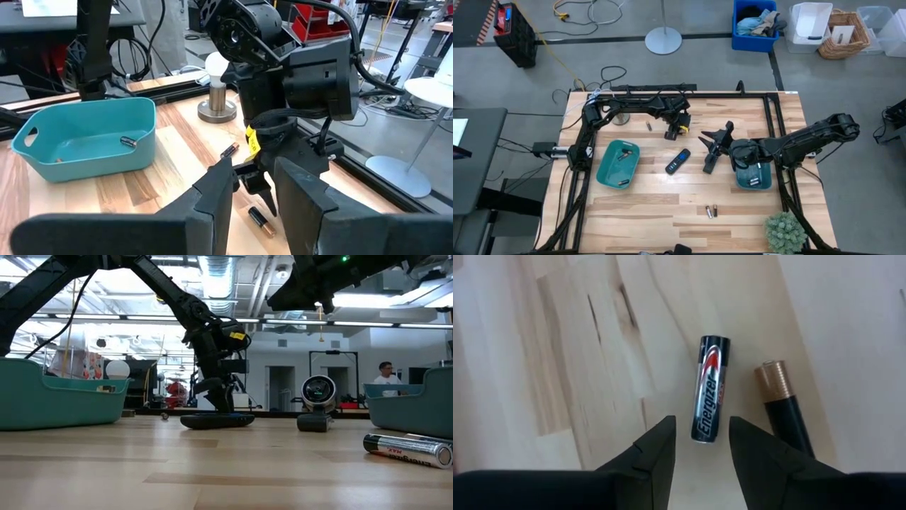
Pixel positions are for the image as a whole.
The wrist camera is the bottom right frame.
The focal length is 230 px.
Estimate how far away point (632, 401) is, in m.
0.124
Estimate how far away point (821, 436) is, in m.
0.107
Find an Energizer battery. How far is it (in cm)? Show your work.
Position in the image: (709, 390)
Endpoints: (703, 442), (716, 335)
Size in pixels = √((716 - 703)² + (442 - 335)²) = 108 px
Physical size ≈ 4.9 cm
Depth = focal length · physical size / size in pixels = 230 · 4.9 / 108 = 10.4 cm
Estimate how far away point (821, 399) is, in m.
0.107
